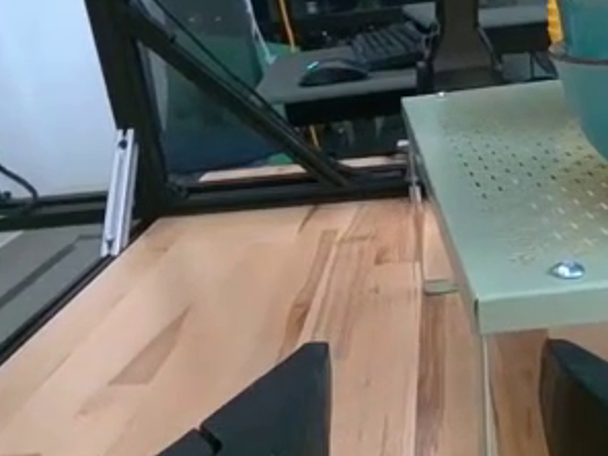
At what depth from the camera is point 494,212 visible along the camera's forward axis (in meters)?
0.243

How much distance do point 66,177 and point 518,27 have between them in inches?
120.72

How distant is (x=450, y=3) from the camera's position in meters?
0.645

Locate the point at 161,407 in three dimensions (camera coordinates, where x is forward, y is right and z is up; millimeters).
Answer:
(435, -89, -115)

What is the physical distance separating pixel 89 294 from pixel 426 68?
39.7cm

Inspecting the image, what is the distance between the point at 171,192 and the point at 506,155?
0.570 m

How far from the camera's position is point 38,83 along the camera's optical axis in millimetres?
3550

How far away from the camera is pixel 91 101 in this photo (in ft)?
12.398

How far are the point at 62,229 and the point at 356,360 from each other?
53.2 centimetres

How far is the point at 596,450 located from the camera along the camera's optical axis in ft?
0.257

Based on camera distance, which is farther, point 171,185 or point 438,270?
point 171,185

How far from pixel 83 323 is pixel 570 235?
46.3 centimetres

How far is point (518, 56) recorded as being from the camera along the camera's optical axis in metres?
1.090

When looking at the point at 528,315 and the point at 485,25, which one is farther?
the point at 485,25

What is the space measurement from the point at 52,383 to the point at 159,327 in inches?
3.50

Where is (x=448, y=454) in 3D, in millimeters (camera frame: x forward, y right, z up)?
(344, 77, -120)

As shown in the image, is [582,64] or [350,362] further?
[350,362]

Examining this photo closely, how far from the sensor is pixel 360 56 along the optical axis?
1335 millimetres

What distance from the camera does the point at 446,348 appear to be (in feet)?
1.461

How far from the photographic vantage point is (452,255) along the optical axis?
0.223 meters

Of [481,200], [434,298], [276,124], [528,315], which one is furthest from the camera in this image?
[276,124]

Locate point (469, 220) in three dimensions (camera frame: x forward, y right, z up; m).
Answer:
(0.240, 0.061, 0.003)

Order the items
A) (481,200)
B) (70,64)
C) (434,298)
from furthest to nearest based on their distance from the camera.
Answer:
(70,64) → (434,298) → (481,200)
